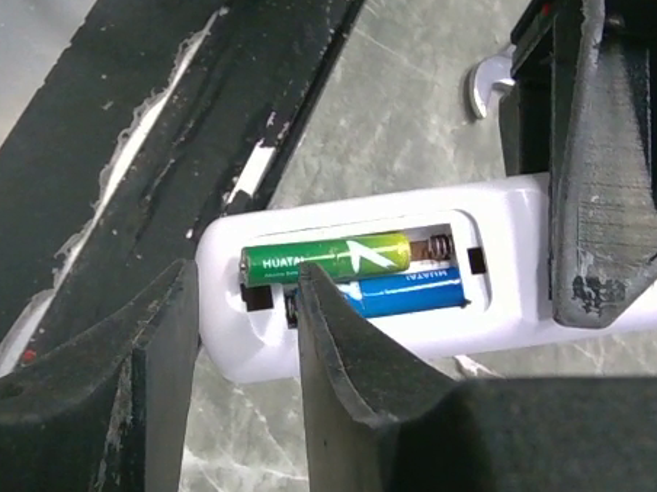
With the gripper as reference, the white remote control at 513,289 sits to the right.
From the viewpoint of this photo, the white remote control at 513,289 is 15.5 centimeters away.
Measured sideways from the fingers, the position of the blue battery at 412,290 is 4.2 centimeters to the right.
